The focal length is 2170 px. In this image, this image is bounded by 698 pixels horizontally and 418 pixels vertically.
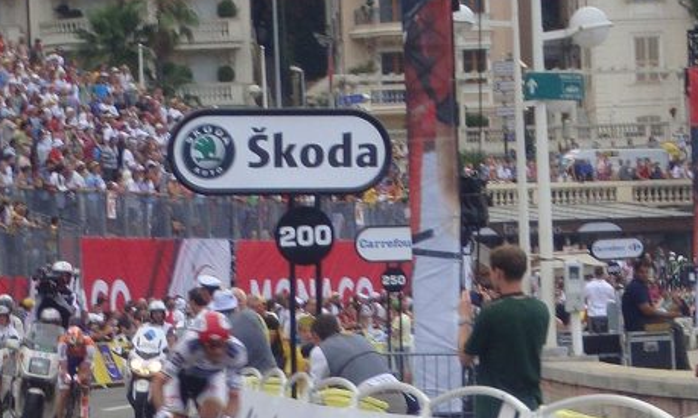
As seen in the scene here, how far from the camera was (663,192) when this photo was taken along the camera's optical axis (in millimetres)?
73883

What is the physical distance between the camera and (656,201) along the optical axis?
244 ft

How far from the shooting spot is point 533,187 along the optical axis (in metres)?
71.5

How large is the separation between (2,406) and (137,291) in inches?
707

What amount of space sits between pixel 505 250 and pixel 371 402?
5.90 feet

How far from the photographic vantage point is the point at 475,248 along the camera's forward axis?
46.7 meters

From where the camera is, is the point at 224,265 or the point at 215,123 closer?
the point at 215,123

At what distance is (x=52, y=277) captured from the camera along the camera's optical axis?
29.2 m

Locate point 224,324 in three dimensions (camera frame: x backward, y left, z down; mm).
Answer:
(-15665, 898, 833)

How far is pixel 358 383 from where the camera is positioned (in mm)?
17501

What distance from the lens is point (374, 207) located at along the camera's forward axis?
57.8 meters

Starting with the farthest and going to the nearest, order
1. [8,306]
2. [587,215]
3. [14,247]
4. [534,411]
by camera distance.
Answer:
[587,215]
[14,247]
[8,306]
[534,411]

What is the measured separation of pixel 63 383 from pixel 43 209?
71.4 feet

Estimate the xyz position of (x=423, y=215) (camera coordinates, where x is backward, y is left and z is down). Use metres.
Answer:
(-24.82, -0.85, 0.07)

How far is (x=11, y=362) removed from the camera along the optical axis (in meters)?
33.4

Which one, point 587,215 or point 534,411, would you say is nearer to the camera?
point 534,411

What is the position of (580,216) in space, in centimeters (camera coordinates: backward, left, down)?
(-7120, -760, 25)

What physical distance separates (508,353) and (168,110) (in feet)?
176

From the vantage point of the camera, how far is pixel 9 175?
47.2 metres

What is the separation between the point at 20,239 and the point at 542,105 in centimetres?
1975

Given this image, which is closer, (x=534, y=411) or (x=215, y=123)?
(x=534, y=411)

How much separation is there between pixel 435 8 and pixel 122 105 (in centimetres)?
3869

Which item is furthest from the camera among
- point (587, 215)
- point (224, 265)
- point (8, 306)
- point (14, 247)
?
point (587, 215)
